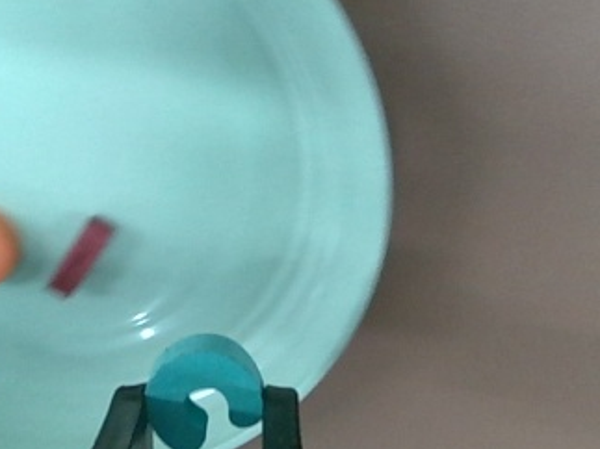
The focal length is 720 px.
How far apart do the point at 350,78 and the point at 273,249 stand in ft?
0.20

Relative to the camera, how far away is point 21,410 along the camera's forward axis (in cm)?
23.8

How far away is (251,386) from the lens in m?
0.15

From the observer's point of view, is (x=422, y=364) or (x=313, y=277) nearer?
(x=313, y=277)

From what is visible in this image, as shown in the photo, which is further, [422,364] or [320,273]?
[422,364]

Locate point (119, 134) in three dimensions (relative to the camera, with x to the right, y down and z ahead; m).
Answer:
(-0.052, -0.026, 0.203)

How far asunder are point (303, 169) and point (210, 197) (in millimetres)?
29

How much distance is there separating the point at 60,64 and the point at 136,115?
2.6 centimetres

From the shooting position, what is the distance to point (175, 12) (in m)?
0.19

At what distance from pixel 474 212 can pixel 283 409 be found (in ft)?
0.31

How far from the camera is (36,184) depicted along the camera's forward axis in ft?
0.69

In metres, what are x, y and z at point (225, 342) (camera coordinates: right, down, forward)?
(-0.016, 0.025, 0.155)

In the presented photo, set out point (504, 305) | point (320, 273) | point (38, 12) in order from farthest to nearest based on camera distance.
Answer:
point (504, 305)
point (320, 273)
point (38, 12)

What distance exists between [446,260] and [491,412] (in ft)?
0.20

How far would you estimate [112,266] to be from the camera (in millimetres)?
222

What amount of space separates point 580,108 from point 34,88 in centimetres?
15.3

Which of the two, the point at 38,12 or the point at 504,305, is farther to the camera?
the point at 504,305

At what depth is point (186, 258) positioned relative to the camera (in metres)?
0.22

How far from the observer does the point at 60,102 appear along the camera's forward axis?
0.651ft

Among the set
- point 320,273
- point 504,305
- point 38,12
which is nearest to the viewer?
point 38,12

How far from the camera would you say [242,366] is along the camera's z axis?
0.15 meters

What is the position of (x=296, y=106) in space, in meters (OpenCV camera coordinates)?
(-0.001, -0.032, 0.195)

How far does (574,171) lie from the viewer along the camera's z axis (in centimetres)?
21.1
